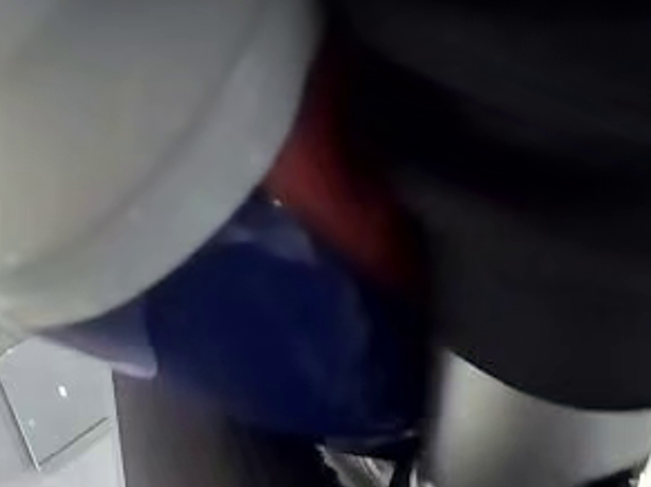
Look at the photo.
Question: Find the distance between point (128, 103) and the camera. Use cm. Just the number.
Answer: 6.2

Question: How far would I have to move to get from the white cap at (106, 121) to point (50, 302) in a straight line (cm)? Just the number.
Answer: 2.2

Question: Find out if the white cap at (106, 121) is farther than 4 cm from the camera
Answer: Yep.

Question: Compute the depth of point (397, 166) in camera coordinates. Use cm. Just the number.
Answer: 7.0

